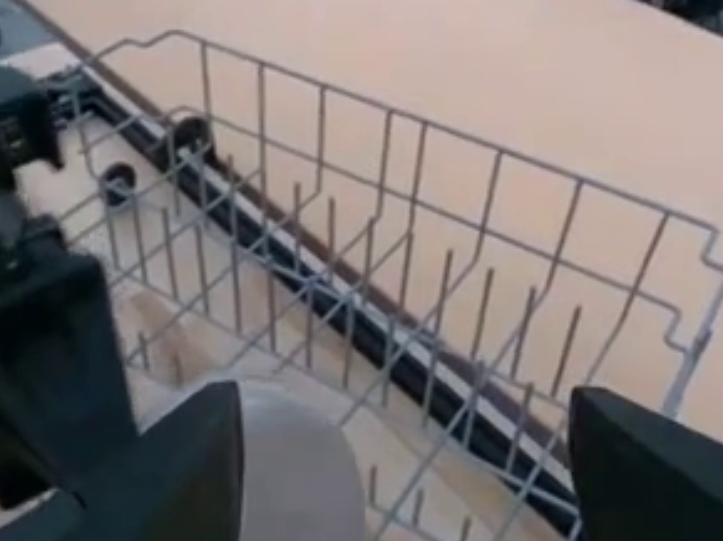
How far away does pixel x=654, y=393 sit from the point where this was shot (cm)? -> Close to 64.8 centimeters.
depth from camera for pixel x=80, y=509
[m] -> Looks like 0.068 meters.
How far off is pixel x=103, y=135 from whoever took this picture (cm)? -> Around 86.7 centimeters.
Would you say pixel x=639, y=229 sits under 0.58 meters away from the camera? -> No
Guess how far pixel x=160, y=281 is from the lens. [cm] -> 71.0 centimeters.
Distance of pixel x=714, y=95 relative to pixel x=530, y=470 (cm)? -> Roughly 66.6 centimeters in a straight line.
